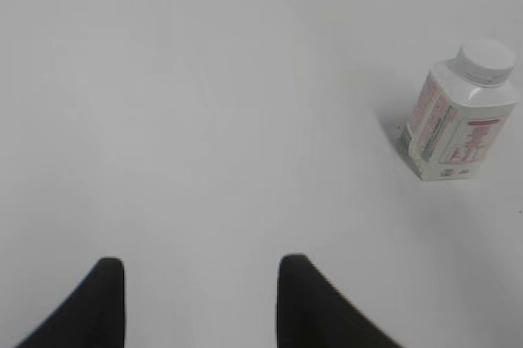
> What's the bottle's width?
6 cm
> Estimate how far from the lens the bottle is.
37 cm
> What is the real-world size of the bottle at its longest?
12 cm
